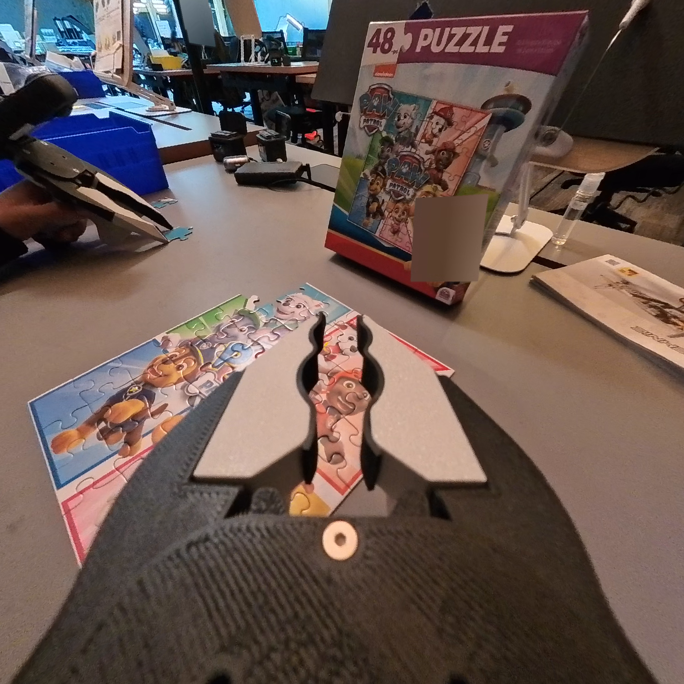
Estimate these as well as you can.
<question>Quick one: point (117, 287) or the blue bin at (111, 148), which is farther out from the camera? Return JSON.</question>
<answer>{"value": "blue bin at (111, 148)"}</answer>
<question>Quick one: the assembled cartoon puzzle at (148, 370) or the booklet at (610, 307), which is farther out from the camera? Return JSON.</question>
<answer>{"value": "booklet"}</answer>
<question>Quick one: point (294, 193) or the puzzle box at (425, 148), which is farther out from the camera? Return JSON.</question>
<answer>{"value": "point (294, 193)"}</answer>
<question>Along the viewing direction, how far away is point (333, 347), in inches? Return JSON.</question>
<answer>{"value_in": 10.6}</answer>
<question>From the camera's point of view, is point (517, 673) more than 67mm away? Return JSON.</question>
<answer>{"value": false}</answer>
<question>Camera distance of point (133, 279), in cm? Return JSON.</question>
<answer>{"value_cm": 35.0}</answer>
